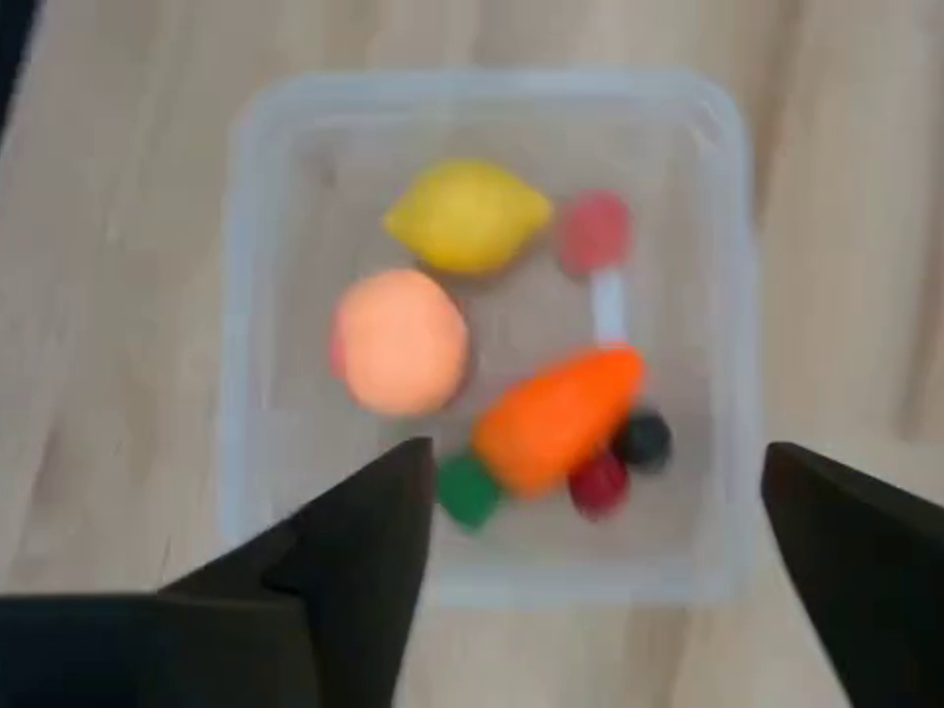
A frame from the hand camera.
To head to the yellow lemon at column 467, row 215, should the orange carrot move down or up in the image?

up

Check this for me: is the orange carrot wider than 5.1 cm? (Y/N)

N

